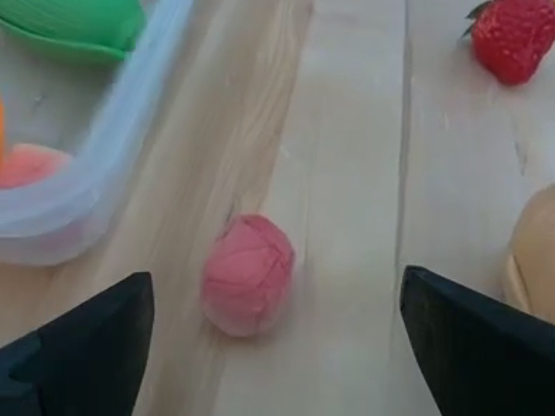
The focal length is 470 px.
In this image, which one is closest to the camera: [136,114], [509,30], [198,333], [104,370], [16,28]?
[104,370]

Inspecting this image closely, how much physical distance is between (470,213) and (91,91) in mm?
146

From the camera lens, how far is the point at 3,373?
58 mm

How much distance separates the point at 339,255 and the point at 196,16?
136mm

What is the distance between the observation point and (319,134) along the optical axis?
0.179 meters

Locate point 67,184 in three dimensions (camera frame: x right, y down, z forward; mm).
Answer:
(-42, -5, 90)

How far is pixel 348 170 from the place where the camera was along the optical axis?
170mm

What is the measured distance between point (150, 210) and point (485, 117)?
0.136 m

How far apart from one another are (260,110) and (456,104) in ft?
0.264

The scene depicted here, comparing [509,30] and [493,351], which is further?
[509,30]

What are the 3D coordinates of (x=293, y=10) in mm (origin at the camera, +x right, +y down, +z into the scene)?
(7, -95, 226)

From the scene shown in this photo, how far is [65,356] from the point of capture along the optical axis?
0.063 m

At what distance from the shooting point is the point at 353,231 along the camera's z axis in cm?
15.5

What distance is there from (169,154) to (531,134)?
0.458ft

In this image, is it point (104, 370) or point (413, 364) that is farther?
point (413, 364)

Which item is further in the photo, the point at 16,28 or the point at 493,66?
the point at 493,66

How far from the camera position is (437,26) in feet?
0.751

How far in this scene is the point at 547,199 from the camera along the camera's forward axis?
0.438 ft

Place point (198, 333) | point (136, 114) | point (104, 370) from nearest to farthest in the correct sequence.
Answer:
point (104, 370)
point (136, 114)
point (198, 333)

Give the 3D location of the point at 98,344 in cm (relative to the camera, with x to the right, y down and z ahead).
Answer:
(-2.9, 2.2, 7.2)

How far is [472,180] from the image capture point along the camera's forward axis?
0.568 ft

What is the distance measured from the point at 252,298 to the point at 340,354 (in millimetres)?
32

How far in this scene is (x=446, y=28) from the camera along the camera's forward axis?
0.229 metres
